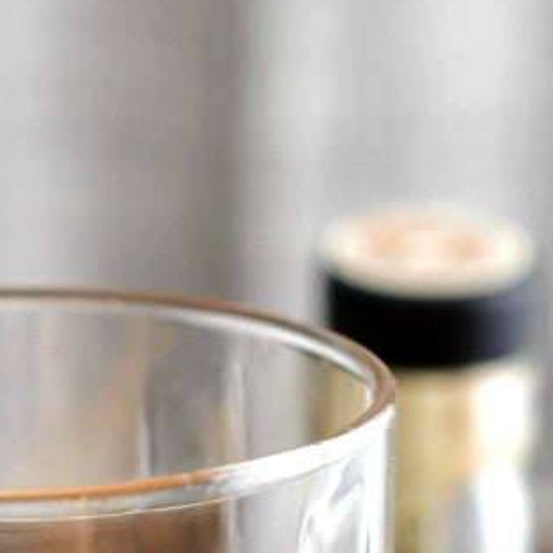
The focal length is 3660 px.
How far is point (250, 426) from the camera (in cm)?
44.0
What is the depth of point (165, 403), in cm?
44.7
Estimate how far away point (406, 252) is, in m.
0.577
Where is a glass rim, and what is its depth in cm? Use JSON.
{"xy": [6, 493], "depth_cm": 37.5}
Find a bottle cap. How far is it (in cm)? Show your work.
Position in the image: (429, 286)
Edge pixels: (321, 266), (534, 300)
Apparent size = √((534 - 321)² + (300 - 266)²) = 216 px
Actual size ≈ 3.3 cm
Distance = focal length · actual size / apparent size = 3660 · 3.3 / 216 = 55.9 cm
